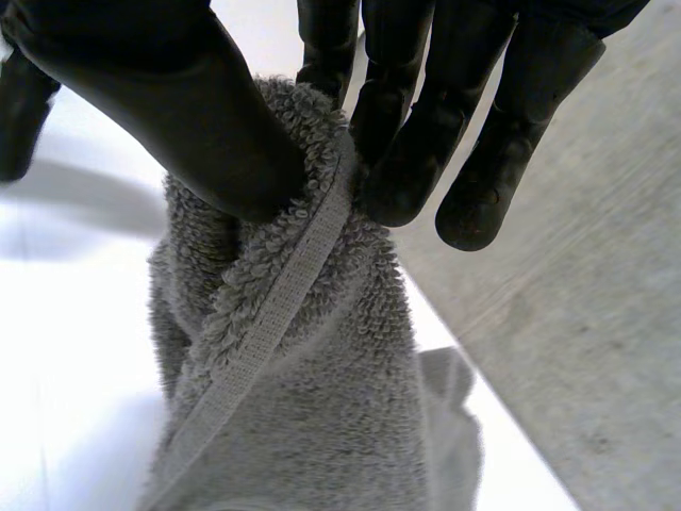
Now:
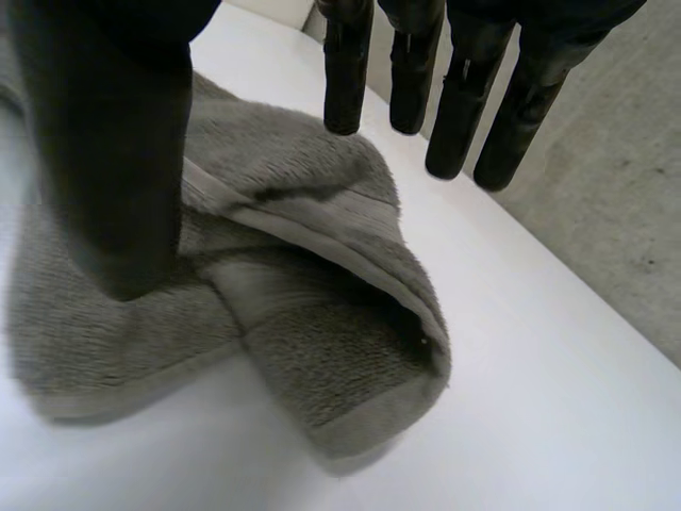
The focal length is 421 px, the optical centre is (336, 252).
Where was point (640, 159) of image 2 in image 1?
[598, 328]
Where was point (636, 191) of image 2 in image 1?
[593, 361]
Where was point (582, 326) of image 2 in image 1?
out of view
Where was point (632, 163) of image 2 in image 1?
[590, 331]
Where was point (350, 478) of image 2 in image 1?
out of view
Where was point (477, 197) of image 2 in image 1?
[434, 333]
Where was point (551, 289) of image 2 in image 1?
[489, 460]
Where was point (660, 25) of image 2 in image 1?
[622, 201]
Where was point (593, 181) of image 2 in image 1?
[551, 340]
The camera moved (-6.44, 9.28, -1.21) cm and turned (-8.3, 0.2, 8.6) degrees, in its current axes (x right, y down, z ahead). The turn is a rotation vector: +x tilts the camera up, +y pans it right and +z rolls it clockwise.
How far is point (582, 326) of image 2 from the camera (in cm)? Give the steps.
In image 1: out of view, so can't triangulate
Depth by eye ≈ 47.5 cm
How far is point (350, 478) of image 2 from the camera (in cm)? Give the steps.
In image 1: out of view, so can't triangulate
Depth by eye ≈ 19.6 cm
